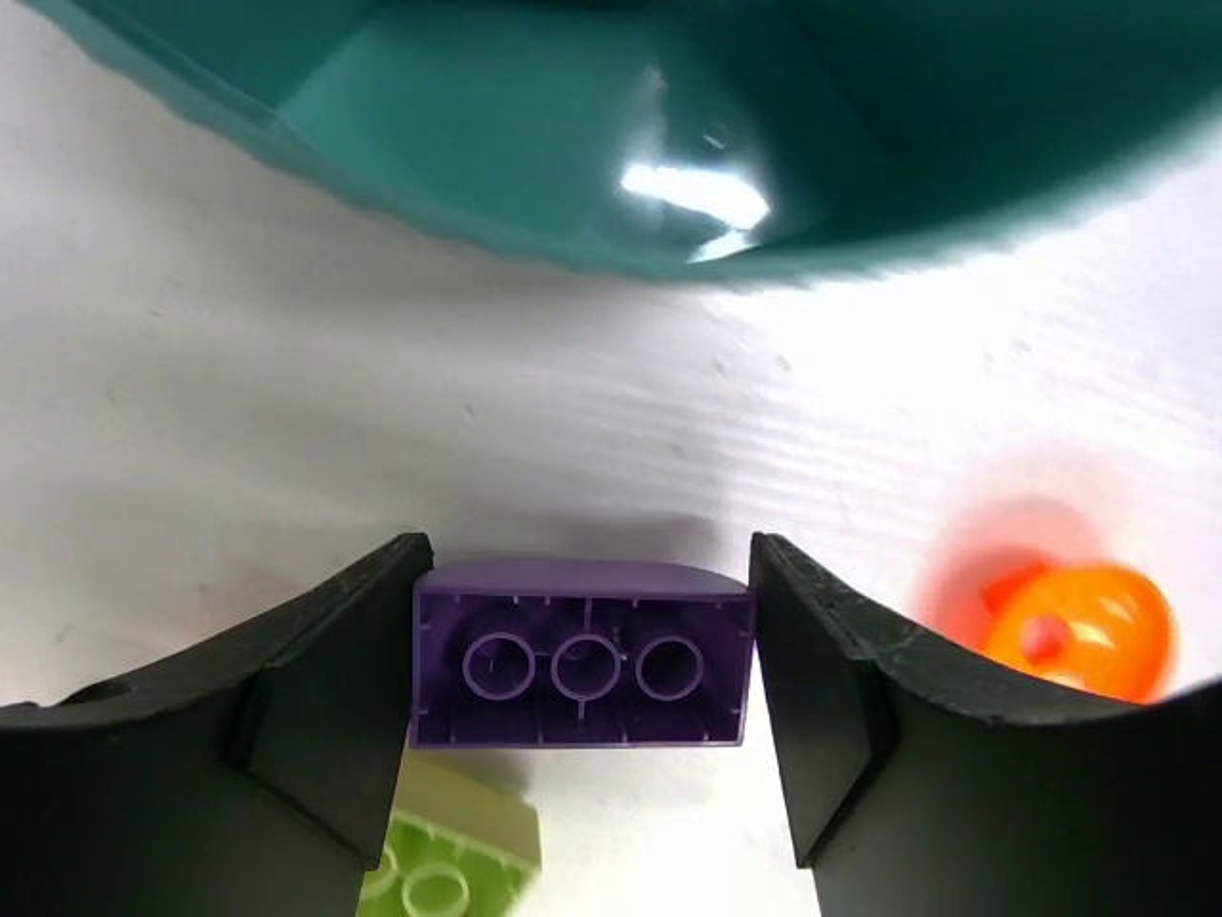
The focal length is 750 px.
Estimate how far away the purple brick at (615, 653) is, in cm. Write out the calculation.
True size: about 6.1 cm
Opposite edges: (415, 653), (751, 653)
Apparent size = 751 - 415 = 336 px
Distance = focal length * true size / apparent size = 750 * 6.1 / 336 = 13.6 cm
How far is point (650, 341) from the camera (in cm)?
15.3
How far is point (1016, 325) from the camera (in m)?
0.164
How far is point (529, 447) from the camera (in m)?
0.154
